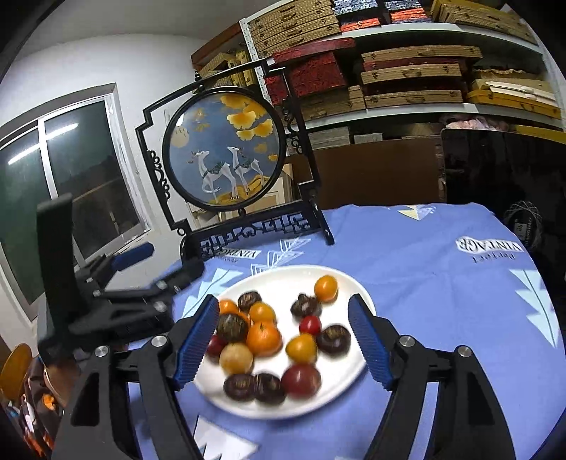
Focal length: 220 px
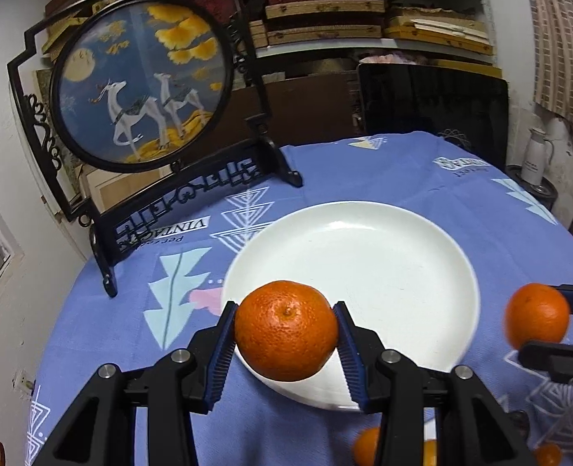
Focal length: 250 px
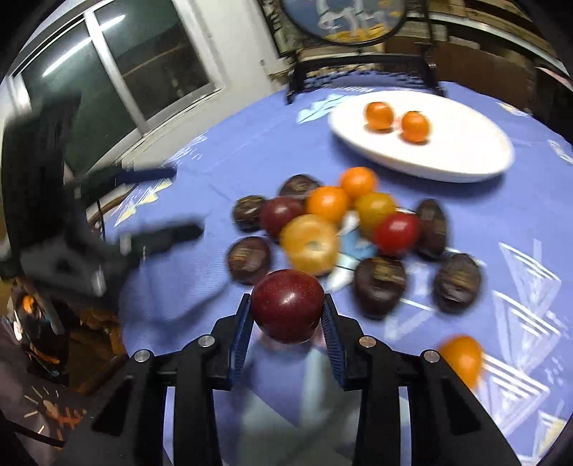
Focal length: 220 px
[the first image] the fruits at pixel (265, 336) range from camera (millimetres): 243
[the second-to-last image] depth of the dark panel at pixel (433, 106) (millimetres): 950
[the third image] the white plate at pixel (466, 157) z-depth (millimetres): 188
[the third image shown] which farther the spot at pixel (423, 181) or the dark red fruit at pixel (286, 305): spot at pixel (423, 181)
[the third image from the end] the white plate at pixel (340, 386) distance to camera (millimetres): 166
